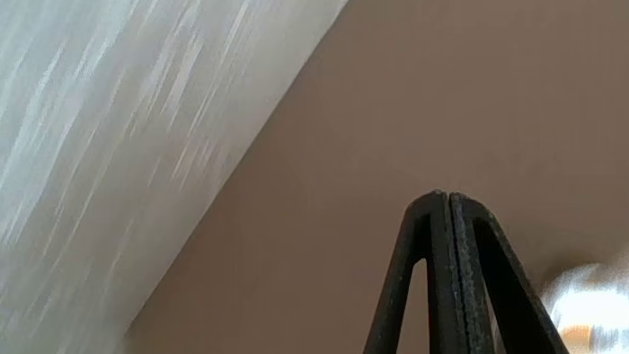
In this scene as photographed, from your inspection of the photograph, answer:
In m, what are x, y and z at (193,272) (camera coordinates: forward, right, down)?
(0.238, -0.047, 0.038)

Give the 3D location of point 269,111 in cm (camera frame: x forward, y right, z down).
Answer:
(22.5, -1.6, -2.3)

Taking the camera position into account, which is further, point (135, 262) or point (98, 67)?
point (135, 262)

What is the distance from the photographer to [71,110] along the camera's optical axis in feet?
0.64

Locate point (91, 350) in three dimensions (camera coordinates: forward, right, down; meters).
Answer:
(0.265, -0.097, 0.077)

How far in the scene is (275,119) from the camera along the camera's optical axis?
0.740 ft

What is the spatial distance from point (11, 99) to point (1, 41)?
0.02m

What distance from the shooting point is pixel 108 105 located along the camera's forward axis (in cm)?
19.8

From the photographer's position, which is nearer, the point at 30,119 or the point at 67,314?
the point at 30,119

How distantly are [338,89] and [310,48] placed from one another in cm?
1.9

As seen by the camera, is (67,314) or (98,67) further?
(67,314)

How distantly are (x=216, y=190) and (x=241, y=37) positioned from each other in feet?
0.21

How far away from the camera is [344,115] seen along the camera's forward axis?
0.678 feet

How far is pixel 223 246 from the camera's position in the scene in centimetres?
22.9

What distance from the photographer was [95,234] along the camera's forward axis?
0.23m

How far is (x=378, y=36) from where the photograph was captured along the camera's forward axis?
0.20 meters

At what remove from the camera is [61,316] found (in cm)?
24.5

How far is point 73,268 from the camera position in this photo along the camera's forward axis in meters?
0.23

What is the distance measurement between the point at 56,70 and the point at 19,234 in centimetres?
6.4

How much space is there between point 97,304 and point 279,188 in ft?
0.31

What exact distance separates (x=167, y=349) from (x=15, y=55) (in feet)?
0.40
